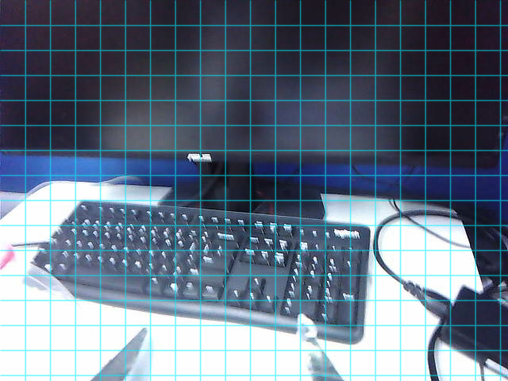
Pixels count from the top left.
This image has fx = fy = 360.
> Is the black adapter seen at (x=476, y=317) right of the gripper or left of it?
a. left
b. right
b
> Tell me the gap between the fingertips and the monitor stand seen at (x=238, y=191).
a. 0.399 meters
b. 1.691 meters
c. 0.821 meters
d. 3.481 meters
a
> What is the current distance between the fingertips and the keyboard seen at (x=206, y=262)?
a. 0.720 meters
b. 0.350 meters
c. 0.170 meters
b
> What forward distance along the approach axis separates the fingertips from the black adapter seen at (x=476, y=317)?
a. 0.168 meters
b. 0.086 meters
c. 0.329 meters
a
